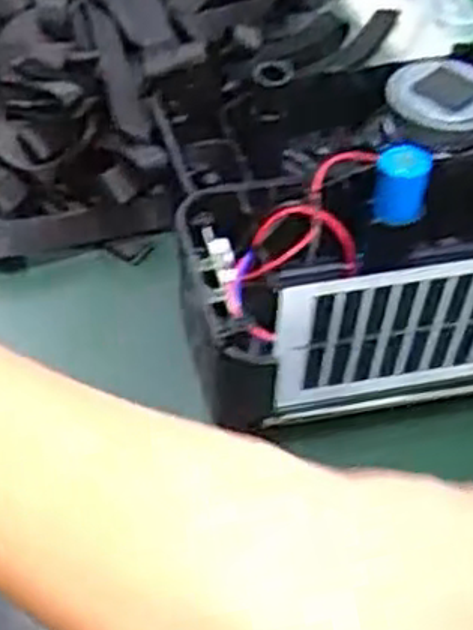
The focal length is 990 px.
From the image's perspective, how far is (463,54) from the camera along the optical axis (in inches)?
20.16

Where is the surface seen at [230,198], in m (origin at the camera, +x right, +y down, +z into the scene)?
(-0.003, -0.047, 0.419)

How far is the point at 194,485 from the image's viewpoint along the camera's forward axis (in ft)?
0.627

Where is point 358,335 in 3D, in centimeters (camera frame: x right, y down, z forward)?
(4.4, 0.8, 35.9)

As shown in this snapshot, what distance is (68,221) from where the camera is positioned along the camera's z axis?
461 millimetres

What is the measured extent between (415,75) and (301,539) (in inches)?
13.63

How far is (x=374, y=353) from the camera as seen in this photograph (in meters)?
0.368

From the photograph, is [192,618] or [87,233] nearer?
[192,618]

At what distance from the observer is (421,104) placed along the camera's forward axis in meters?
0.472

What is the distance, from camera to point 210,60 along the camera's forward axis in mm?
485

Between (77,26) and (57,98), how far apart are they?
3.06 inches

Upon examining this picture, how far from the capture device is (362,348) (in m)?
0.365

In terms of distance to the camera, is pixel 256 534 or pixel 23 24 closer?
pixel 256 534

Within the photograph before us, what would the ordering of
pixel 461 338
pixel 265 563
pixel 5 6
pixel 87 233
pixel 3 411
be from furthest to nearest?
pixel 5 6
pixel 87 233
pixel 461 338
pixel 3 411
pixel 265 563

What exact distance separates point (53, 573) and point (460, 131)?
33.7 cm

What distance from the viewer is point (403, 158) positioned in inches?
15.38

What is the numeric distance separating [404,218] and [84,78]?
6.95 inches

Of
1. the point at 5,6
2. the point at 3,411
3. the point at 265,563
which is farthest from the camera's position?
the point at 5,6

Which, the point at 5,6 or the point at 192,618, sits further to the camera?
the point at 5,6

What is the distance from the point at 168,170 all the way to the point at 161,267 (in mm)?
45

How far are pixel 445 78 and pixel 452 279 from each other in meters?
0.168

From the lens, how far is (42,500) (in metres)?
0.198

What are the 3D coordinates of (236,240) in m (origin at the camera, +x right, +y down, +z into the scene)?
(0.000, -0.029, 0.405)
